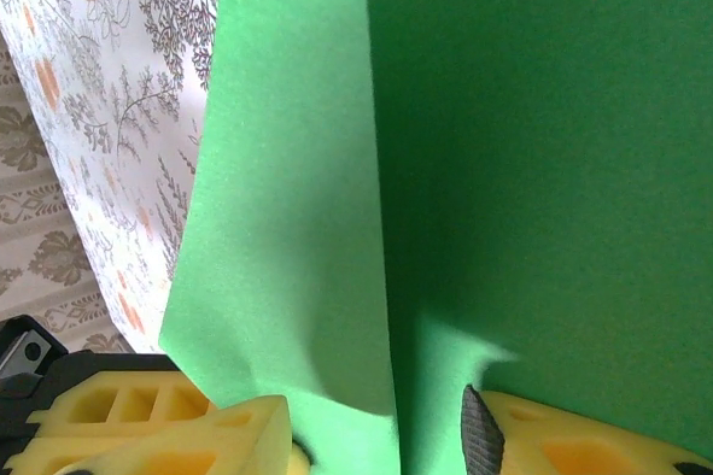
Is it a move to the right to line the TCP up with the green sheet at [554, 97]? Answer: yes
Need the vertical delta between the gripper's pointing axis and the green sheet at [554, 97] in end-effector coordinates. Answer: I'd say 6.2 centimetres up.
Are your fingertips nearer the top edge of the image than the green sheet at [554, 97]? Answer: No.
